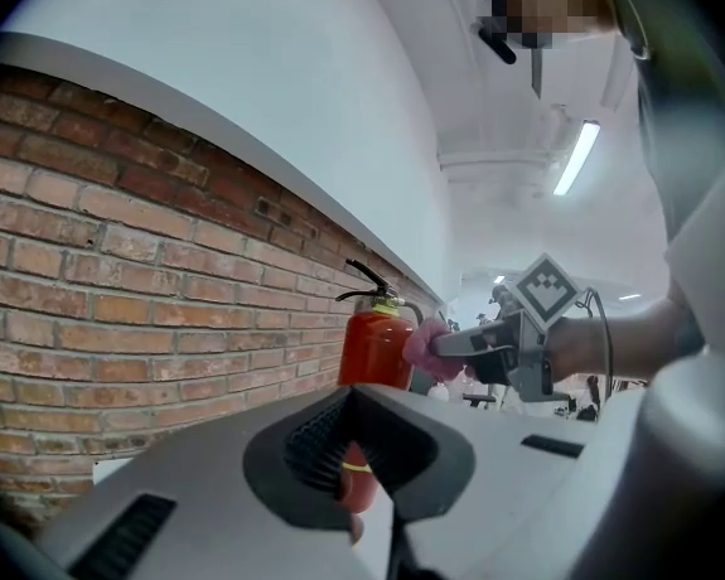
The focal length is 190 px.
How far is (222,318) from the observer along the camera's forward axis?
37.7cm

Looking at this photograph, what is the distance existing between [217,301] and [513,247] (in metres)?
3.803

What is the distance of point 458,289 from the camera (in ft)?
12.647

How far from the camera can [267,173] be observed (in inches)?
14.69

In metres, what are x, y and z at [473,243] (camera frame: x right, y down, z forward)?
(1.937, -0.800, 3.044)

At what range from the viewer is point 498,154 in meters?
1.520

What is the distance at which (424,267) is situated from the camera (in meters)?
1.364

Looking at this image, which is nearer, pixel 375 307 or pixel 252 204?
pixel 375 307

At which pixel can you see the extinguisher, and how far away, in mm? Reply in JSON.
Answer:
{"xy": [372, 343], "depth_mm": 293}

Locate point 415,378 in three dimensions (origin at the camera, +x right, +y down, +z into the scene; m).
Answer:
(0.339, 0.562, 1.126)

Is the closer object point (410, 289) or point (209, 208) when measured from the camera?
point (209, 208)

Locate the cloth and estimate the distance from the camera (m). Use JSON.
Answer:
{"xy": [426, 343], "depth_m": 0.247}

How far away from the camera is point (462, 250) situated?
321.5 cm

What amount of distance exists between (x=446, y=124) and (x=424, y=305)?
6.613 feet

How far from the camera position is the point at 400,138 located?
79.2 cm

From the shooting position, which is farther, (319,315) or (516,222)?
(516,222)

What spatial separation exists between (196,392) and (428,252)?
1514 millimetres

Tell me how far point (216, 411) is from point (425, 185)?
5.251 feet

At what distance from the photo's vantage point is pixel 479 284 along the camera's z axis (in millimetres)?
3823
